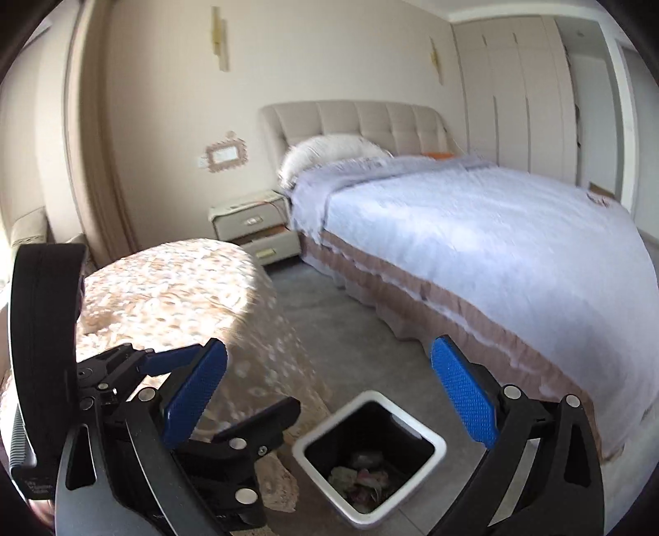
Prompt: How far is the spot at (x=405, y=154) located from the spot at (x=160, y=125)? Measure in m. No need to be exact. Format: JSON
Response: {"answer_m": 1.97}

Prompt: what's the real distance the spot at (x=513, y=376) to the spot at (x=396, y=142)
Measure in m. No need to be exact. Format: JSON
Response: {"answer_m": 2.04}

Prompt: Tell me how far into the scene the spot at (x=513, y=376) sits, measured from the camera. Measure in m. No need to be exact. Format: JSON
Response: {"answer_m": 0.46}

Prompt: Who's farther from the camera here, the spot at (x=396, y=142) or the spot at (x=160, y=125)? Format: JSON
Response: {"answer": "spot at (x=396, y=142)"}

